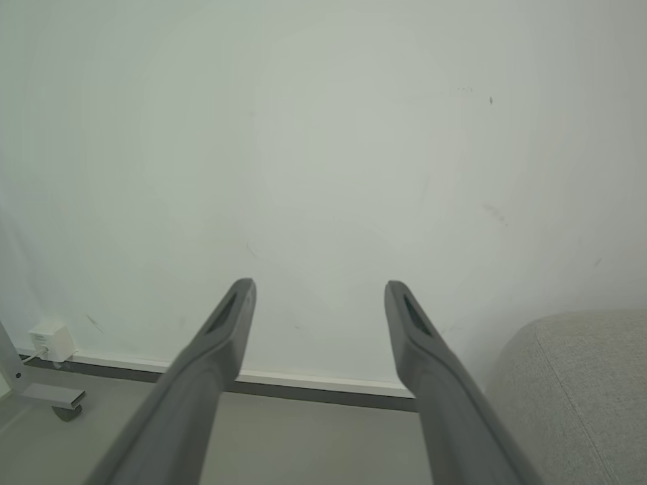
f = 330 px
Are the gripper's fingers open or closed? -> The gripper's fingers are open, with a clear gap between them.
Range to the spot at pixel column 177, row 204 (cm)? Leave out the unit. -> 62.9
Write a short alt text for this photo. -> Robot gripper facing a scuffed white wall
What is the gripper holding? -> Nothing
What is the depth value of the point near column 629, row 391 (cm)? Leave out the unit. -> 27.4
Tell me how far into the scene the spot at pixel column 599, row 397 sits, measured from the camera. Give it in cm. Leave out the unit. -> 28.3
